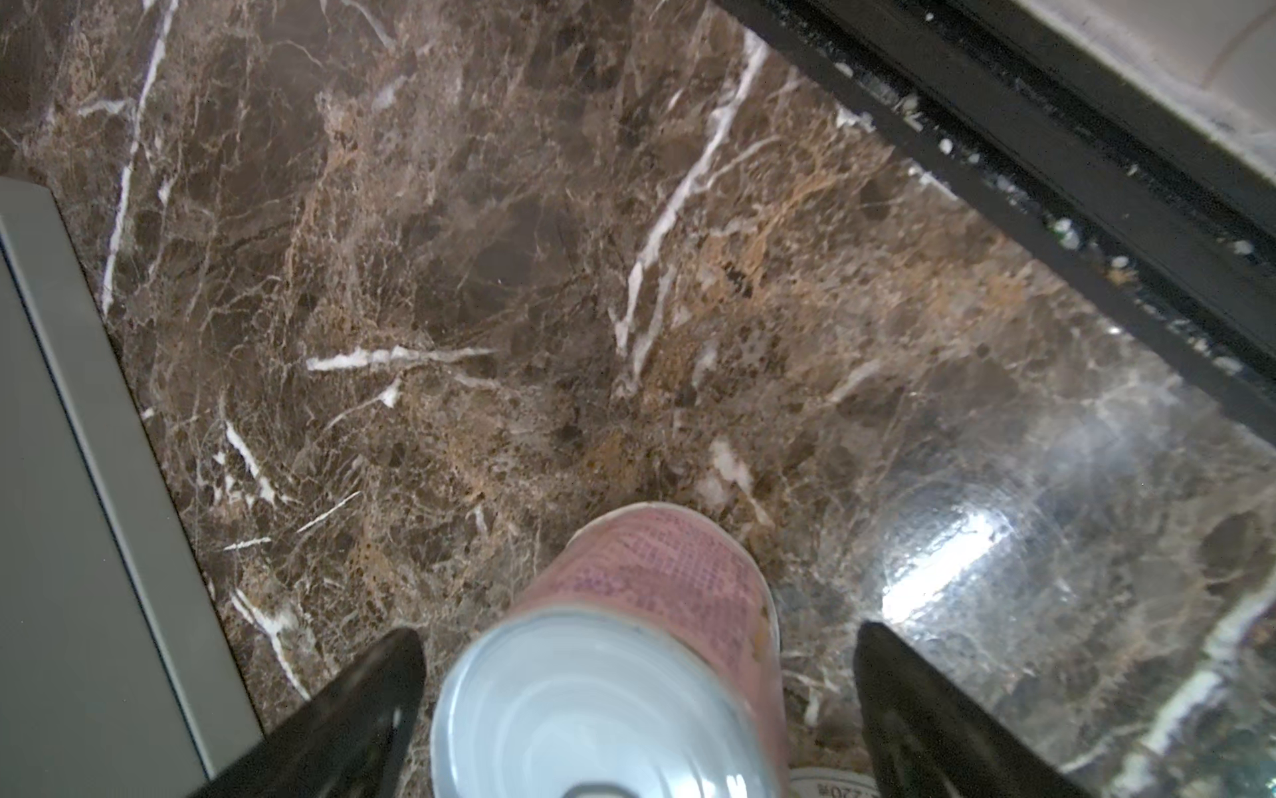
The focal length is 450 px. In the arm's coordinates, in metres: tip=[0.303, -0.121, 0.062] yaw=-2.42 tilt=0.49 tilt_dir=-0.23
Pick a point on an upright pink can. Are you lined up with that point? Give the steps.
Upright pink can: at (642, 607)
Going straight down, the gripper lands at: (632, 650)
Error right in the image ≈ 0.004 m
Error up in the image ≈ 0.012 m
Image right, in the arm's axes = (cos(yaw), sin(yaw)) = (cos(-2.42), sin(-2.42)) = (-0.751, -0.661)
Image up, in the arm's axes = (-sin(yaw), cos(yaw)) = (0.661, -0.751)
Move = error right · image right + error up · image up = 0.004 · (-0.751, -0.661) + 0.012 · (0.661, -0.751) = (0.005, -0.012) m
Target = tip + move = (0.303, -0.121) + (0.005, -0.012) = (0.308, -0.133) m
Length of the move = √(0.005² + (-0.012)²) = 0.013 m
Lined up (within 0.02 m)? 0.013 < 0.02, so yes
